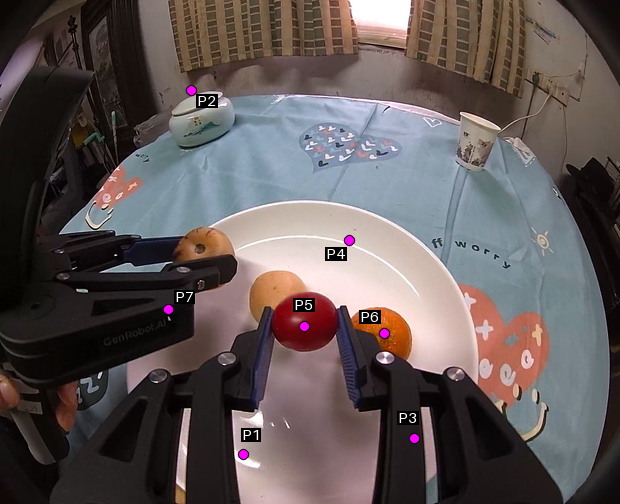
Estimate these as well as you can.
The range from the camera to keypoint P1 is 11.6 cm.
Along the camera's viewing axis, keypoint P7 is 7.3 cm out.
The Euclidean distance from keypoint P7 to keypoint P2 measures 147.1 cm.
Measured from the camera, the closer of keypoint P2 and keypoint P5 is keypoint P5.
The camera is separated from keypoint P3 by 4.0 cm.
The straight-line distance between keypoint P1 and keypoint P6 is 12.8 cm.
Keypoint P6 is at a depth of 12.8 cm.
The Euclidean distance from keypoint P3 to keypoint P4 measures 17.6 cm.
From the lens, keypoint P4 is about 20.6 cm away.
